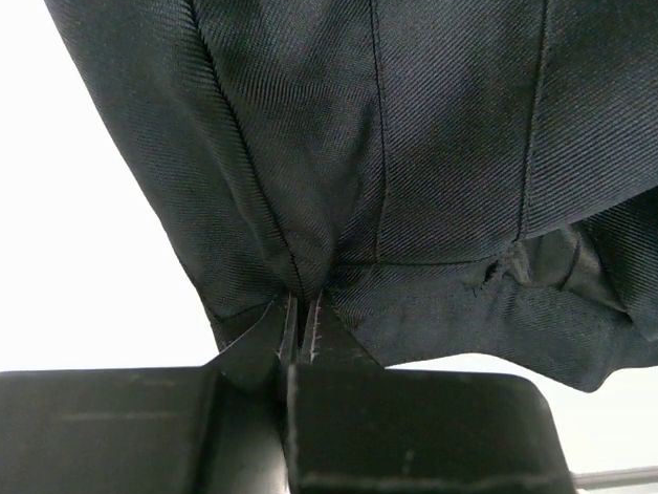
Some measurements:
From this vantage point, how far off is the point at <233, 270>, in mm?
around 133mm
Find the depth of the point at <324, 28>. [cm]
around 10cm
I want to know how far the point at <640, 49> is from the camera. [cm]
around 10cm
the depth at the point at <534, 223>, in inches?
around 5in
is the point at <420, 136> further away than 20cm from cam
no
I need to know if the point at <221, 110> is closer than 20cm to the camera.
yes
